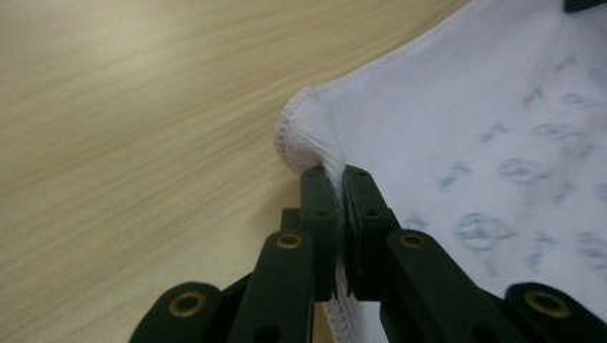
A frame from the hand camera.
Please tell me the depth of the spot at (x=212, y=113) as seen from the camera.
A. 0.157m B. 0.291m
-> A. 0.157m
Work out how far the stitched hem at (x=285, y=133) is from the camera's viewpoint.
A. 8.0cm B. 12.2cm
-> B. 12.2cm
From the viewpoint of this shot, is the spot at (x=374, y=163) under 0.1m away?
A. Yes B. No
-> B. No
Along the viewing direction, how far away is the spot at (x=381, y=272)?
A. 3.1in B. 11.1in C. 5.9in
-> A. 3.1in
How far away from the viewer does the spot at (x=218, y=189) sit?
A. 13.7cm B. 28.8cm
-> A. 13.7cm
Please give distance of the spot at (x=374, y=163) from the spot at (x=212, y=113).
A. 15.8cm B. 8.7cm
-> B. 8.7cm
